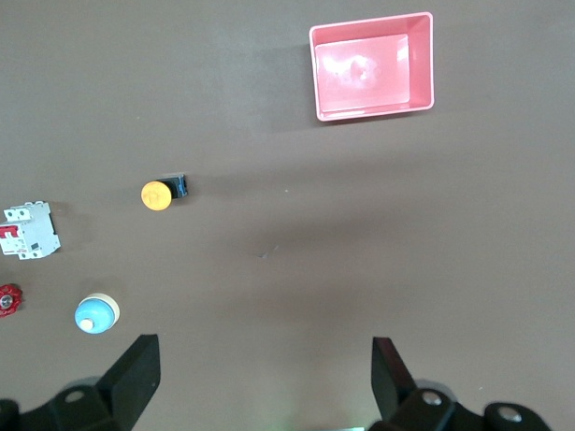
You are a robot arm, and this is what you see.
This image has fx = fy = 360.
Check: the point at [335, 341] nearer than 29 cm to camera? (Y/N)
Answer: N
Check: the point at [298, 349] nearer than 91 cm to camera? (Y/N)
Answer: Y
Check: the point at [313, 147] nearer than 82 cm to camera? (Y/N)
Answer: Y
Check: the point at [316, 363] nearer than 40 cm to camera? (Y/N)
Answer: N
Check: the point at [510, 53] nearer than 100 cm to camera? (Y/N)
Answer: Y
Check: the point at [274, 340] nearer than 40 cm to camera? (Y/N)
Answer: N
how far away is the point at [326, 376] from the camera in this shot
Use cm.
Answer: 63.8 cm
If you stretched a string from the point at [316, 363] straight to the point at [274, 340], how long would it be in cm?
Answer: 8.6 cm
